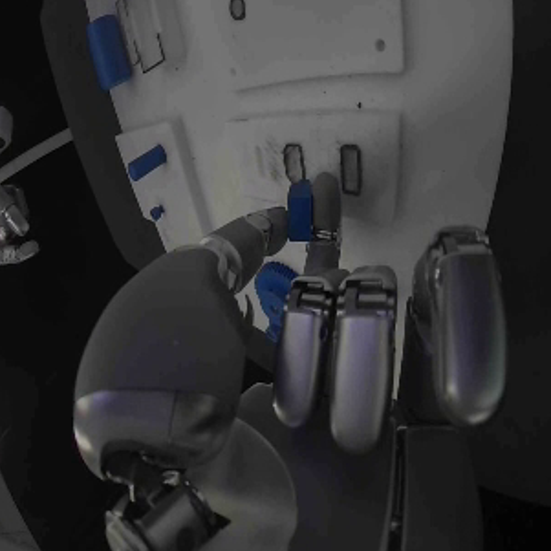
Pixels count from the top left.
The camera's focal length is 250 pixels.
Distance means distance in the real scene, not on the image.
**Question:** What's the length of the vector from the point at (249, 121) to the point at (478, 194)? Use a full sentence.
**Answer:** A string stretched from the point at (249, 121) to the point at (478, 194) would measure 137 mm.

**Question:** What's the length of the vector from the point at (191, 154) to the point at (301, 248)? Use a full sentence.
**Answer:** A string stretched from the point at (191, 154) to the point at (301, 248) would measure 125 mm.

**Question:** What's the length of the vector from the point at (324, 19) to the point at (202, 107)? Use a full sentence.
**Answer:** A string stretched from the point at (324, 19) to the point at (202, 107) would measure 120 mm.

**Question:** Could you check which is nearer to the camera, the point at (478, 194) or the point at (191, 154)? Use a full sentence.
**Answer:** Of the point at (478, 194) and the point at (191, 154), the lower depth value goes to the point at (478, 194).

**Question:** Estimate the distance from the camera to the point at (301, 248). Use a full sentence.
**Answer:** The picture puts the point at (301, 248) at a depth of 196 mm.

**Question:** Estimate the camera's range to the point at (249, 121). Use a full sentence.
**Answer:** The point at (249, 121) lies at roughly 147 mm from the camera.

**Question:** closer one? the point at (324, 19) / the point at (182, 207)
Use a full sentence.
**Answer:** Depth-wise, of the point at (324, 19) and the point at (182, 207), the nearer is the point at (324, 19).

